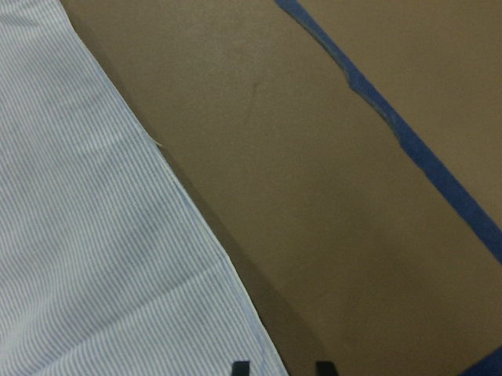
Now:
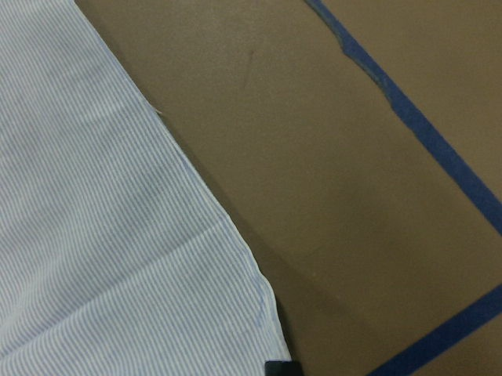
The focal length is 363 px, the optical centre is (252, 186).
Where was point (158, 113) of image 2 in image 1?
[158, 145]
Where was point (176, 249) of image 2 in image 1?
[173, 289]
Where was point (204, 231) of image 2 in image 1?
[203, 271]
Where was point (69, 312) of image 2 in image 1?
[60, 354]
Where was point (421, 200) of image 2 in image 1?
[432, 244]
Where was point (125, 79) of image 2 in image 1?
[125, 109]
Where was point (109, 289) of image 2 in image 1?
[102, 330]
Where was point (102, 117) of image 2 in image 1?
[99, 148]
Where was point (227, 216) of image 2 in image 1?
[227, 257]
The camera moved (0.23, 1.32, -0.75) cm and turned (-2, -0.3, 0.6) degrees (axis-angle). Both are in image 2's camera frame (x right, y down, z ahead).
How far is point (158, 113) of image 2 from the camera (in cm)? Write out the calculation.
Match in image 1: (158, 145)
Lens distortion: small
Without the rotation = (158, 145) rotated by (2, 0.3, -0.6) degrees = (159, 133)
Disparity in y = 133 − 113 = 20 px
Pixels from centre = 133 − 186 = -53 px
Depth = (focal length × move down − pixels from centre × move ahead) / disparity = (363 × 1.32 − (-53) × (-0.75)) / 20 = (479.16 − 39.75) / 20 = 439.41 / 20 = 22.0 cm
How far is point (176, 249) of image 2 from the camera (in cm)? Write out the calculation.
Match in image 1: (173, 289)
Lens distortion: small
Without the rotation = (173, 289) rotated by (2, 0.3, -0.6) degrees = (177, 276)
Disparity in y = 276 − 249 = 27 px
Pixels from centre = 276 − 186 = 90 px
Depth = (focal length × move down − pixels from centre × move ahead) / disparity = (363 × 1.32 − 90 × (-0.75)) / 27 = (479.16 − (-67.5)) / 27 = 546.66 / 27 = 20.2 cm
